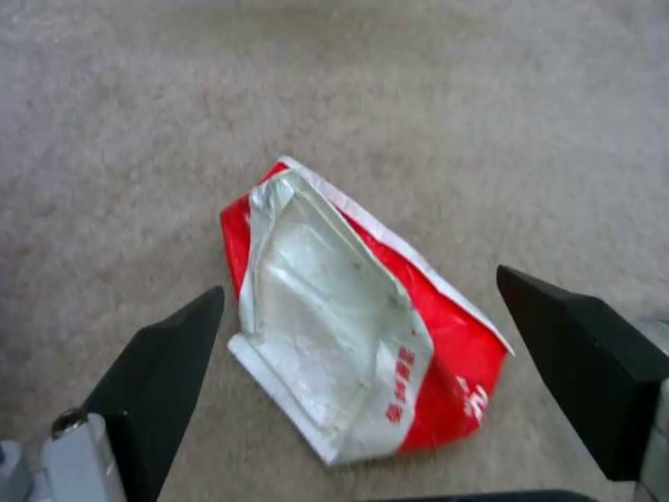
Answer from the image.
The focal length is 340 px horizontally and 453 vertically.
**Question:** Which has the larger distance to the camera, the carpet located at x=348, y=84 or point x=98, y=316?
**Answer:** the carpet located at x=348, y=84

**Question:** Report the depth value at the carton located at x=362, y=327.
**Answer:** roughly 16.2cm

**Question:** depth check: point x=298, y=272 vs point x=235, y=72, which is farther
**Answer:** point x=235, y=72

**Question:** How far away from the viewer does point x=93, y=272 sit?
**Answer:** roughly 18.2cm

**Question:** Need the camera-distance difference: point x=531, y=251 minus point x=371, y=398.
**Answer:** roughly 9.0cm

**Question:** Distance, point x=93, y=272 to the carpet located at x=348, y=84?
**Answer:** roughly 21.1cm

**Question:** How far does point x=22, y=205 lie from the point of view of this shot?
**Answer:** roughly 19.0cm

**Question:** what is distance between the carton located at x=362, y=327 and point x=298, y=272
**Answer:** roughly 3.7cm

